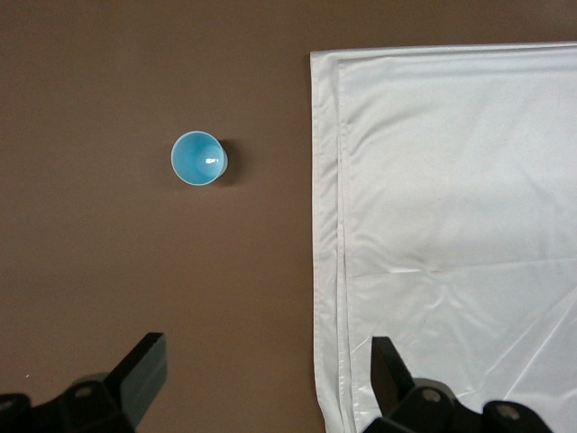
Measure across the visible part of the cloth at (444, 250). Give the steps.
Real span ≈ 56.8 cm
Endpoints: (443, 46), (445, 381)
Span in pixels = √((445 − 443)² + (381 − 46)²) = 335 px
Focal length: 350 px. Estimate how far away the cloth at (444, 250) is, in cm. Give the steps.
Distance from the camera = focal length × real span / span in pixels = 350 × 56.8 / 335 = 59.3 cm
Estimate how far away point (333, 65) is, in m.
0.552
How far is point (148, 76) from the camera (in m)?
0.563
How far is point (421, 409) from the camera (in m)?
0.097
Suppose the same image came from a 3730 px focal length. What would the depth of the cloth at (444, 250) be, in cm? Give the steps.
Distance from the camera = focal length × real span / span in pixels = 3730 × 56.8 / 335 = 632.4 cm
